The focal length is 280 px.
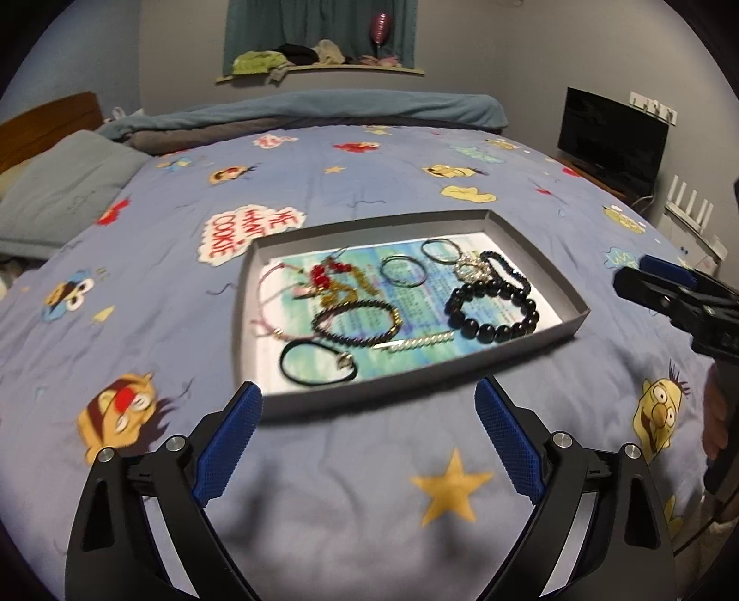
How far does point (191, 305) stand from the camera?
24.8 cm

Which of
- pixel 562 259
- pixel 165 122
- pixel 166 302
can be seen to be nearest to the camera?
pixel 166 302

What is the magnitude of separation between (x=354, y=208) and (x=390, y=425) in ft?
1.024

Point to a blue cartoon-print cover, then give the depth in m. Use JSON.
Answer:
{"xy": [370, 486], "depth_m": 0.142}

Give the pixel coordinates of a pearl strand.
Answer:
(423, 342)

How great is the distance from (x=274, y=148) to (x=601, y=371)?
2.762 feet

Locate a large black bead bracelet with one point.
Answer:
(494, 310)

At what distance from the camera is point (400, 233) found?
0.321 m

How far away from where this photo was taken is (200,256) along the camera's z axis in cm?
30.6

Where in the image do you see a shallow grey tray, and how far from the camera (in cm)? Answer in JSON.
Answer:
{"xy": [573, 319], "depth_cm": 19.4}

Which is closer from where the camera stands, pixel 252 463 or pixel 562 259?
pixel 252 463

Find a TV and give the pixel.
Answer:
(610, 139)

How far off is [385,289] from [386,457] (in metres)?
0.157

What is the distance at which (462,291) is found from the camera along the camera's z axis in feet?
0.835

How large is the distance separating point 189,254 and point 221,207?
14.0 centimetres

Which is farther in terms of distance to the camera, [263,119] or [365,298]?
[263,119]

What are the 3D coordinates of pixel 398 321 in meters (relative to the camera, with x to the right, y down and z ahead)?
(0.024, 0.013, 0.235)

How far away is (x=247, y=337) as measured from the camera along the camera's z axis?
0.211 meters

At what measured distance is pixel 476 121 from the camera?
3.286 ft

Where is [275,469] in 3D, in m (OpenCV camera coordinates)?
(-0.057, 0.100, 0.146)

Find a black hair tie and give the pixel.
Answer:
(319, 365)

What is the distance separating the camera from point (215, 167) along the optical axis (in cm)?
58.3

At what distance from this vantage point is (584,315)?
7.83 inches
